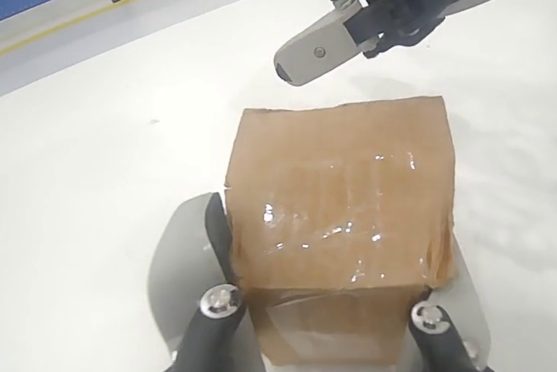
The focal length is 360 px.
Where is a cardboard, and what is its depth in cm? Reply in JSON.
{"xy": [337, 200], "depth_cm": 11.8}
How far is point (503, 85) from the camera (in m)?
0.287
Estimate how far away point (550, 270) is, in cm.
18.5
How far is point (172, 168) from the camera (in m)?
0.267
